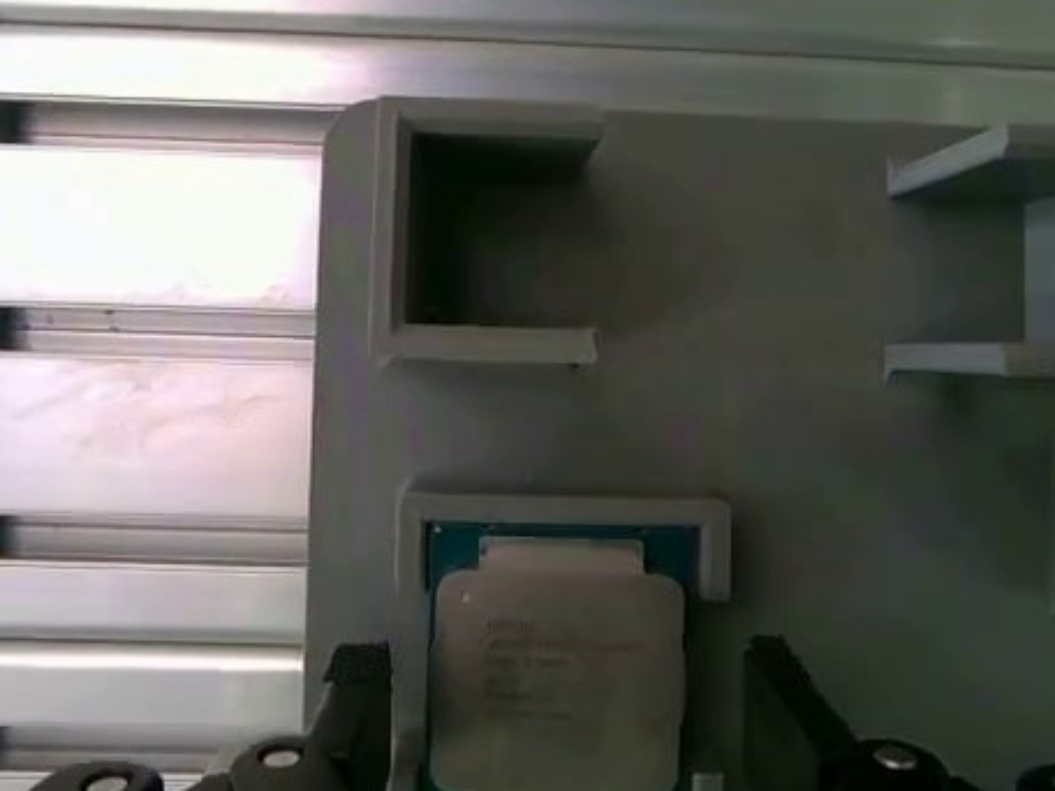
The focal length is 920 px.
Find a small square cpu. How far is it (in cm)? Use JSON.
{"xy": [549, 602], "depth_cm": 15.5}
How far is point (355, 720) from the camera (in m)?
0.122
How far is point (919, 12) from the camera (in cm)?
18.4
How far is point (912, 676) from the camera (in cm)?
17.3
